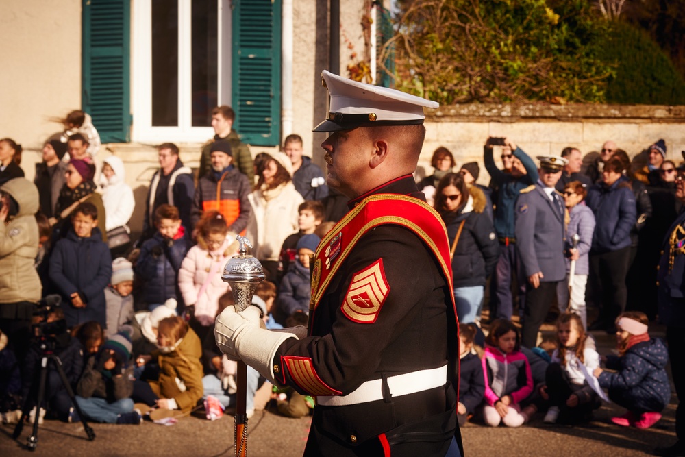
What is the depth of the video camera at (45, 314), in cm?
1311.7
